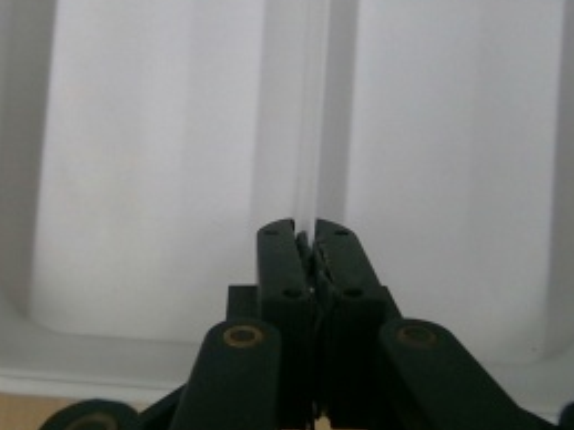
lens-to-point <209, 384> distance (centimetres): 6.2
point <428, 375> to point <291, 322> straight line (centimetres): 2.4
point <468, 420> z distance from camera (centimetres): 5.8
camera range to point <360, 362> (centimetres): 8.1
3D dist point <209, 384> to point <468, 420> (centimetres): 3.2
